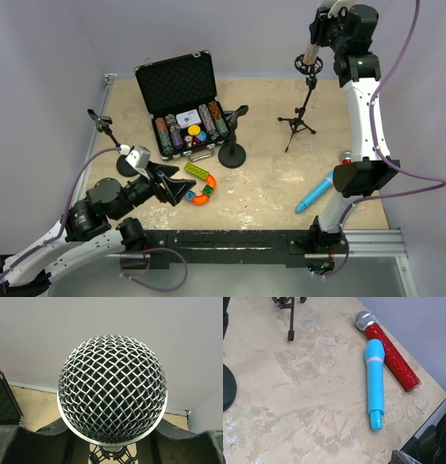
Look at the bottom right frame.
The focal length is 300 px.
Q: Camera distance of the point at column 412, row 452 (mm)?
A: 592 mm
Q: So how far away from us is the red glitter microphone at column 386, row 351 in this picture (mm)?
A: 736 mm
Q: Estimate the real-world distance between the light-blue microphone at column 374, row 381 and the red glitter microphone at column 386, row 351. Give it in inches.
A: 4.9 in
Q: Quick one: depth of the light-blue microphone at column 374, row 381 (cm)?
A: 64.1 cm
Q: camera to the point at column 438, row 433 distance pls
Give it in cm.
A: 53.7 cm
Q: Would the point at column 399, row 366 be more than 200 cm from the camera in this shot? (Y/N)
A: N
